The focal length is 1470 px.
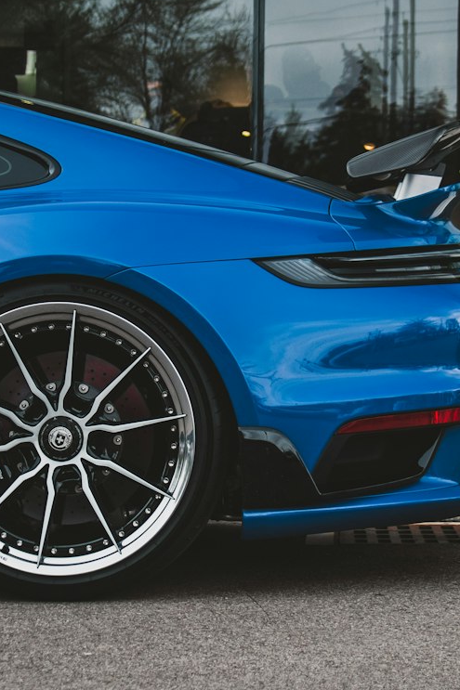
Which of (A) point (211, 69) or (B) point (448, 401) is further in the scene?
(A) point (211, 69)

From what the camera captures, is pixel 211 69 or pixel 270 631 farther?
pixel 211 69

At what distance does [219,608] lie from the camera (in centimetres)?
383

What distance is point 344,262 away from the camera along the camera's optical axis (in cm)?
385

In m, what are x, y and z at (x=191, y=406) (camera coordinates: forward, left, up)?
(3.79, 0.10, -0.16)

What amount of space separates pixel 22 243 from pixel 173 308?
418 mm

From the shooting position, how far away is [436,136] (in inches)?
161

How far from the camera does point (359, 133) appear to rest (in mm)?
8155

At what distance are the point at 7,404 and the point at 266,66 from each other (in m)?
4.70

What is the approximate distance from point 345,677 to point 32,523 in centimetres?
104

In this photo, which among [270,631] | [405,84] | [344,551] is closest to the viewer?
[270,631]

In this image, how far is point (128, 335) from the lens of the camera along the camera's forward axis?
381 cm

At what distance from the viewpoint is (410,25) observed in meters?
8.13

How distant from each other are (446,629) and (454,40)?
5.15 m

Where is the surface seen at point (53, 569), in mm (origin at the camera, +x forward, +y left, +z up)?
(3821, 456, -580)

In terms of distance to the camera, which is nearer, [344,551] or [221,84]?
[344,551]

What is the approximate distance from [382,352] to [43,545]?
3.30ft

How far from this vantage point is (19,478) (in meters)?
3.79

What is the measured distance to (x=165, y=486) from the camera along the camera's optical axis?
3.83 meters

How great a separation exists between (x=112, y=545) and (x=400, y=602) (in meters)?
0.78

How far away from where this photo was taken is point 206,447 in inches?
149

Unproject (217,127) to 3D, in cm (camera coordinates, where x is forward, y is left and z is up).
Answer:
(817, 7, 121)

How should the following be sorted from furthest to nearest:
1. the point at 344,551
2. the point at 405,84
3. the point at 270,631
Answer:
the point at 405,84
the point at 344,551
the point at 270,631
